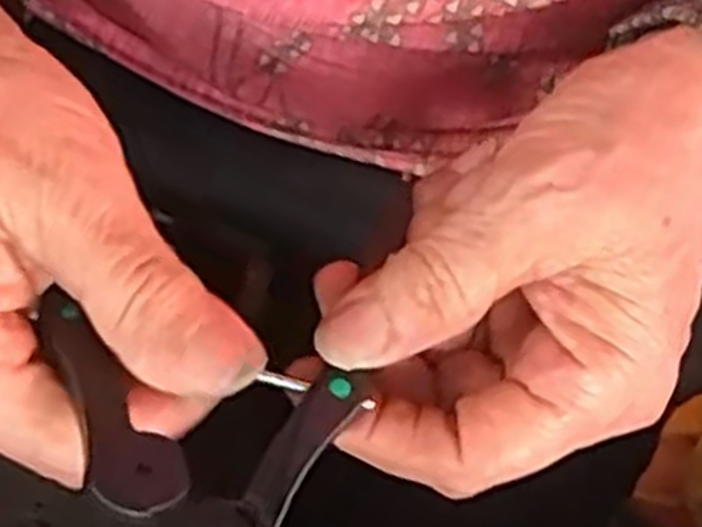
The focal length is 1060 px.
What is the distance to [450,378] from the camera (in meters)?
0.252

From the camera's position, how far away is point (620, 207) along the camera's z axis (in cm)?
22.0

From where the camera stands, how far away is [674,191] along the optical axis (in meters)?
0.223

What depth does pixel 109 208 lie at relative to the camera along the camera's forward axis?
21.5 centimetres

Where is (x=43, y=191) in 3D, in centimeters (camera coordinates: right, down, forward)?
(-6.0, -1.4, 21.3)

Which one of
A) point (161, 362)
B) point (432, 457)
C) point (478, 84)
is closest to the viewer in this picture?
point (161, 362)

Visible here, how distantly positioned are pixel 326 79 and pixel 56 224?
0.132 metres

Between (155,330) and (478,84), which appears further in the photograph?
(478,84)

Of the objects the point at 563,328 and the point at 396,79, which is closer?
the point at 563,328

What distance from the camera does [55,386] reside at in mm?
214

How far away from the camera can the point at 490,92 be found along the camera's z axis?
32.1 centimetres

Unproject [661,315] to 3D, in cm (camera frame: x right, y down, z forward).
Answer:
(6.7, 1.1, 22.5)

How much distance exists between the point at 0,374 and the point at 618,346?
0.406 feet

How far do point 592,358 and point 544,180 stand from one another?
0.039 meters

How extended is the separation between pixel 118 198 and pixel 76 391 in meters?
0.038

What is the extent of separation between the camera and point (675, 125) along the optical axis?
0.737ft

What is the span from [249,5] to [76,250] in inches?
4.25

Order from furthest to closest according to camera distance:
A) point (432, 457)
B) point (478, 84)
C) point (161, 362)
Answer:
point (478, 84), point (432, 457), point (161, 362)

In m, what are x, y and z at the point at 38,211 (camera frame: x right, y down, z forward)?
(-0.061, -0.010, 0.213)

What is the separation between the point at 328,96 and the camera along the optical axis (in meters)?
0.325

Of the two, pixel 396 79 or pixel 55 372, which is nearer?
pixel 55 372

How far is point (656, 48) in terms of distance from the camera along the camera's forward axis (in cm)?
23.5

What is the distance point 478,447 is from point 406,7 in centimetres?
11.4
